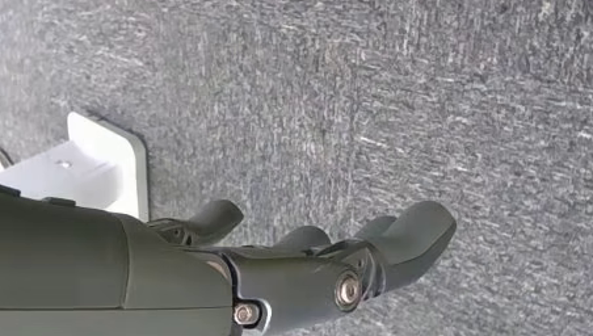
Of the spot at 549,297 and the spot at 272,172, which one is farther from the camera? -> the spot at 272,172
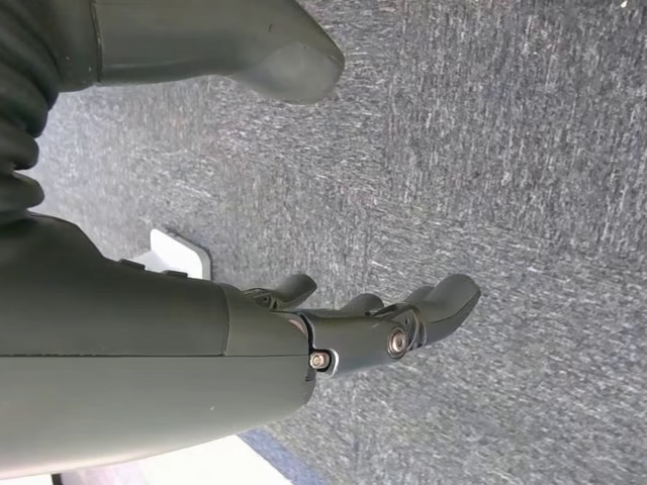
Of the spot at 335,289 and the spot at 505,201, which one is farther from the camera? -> the spot at 335,289
